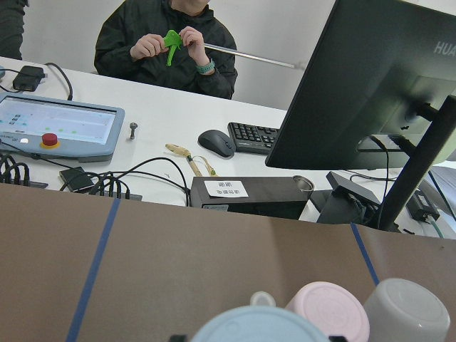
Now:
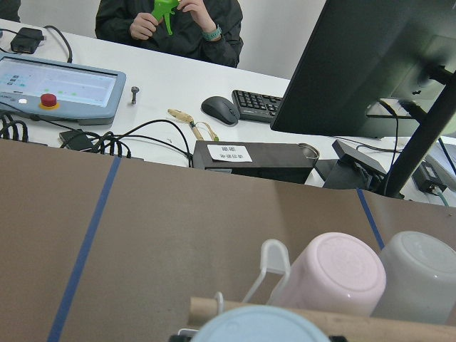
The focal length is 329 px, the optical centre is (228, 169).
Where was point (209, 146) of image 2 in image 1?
[206, 182]
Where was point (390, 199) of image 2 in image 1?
[383, 233]
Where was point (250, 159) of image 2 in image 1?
[246, 194]
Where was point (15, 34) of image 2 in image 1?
[17, 73]
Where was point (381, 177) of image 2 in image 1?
[375, 208]
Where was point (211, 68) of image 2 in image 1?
[206, 101]
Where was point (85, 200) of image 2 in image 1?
[85, 244]
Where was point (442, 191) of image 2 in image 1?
[435, 220]
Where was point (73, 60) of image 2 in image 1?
[73, 98]
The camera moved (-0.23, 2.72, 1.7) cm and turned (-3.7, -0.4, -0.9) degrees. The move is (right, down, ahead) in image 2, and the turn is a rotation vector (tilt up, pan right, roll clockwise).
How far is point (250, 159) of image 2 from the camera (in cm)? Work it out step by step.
Same point in image 1: (246, 194)
Lens distortion: small
Corrected for the turn = (246, 194) rotated by (3.7, 0.4, 0.9) degrees = (248, 173)
Shift in y = 173 - 159 = 14 px
Pixels from centre = 173 - 169 = 4 px
Depth = (focal length * move down - pixels from centre * move ahead) / shift = (329 * 2.72 - 4 * 1.7) / 14 = (894.88 - 6.8) / 14 = 888.08 / 14 = 63.4 cm
